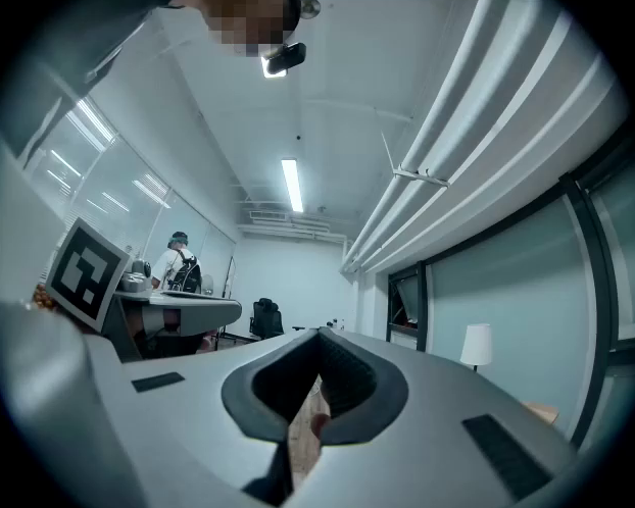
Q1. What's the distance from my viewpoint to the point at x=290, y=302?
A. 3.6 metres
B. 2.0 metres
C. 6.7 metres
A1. A

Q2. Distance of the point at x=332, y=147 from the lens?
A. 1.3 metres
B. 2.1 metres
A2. B

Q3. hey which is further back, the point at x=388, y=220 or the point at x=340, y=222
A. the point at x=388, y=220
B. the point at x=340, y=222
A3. B

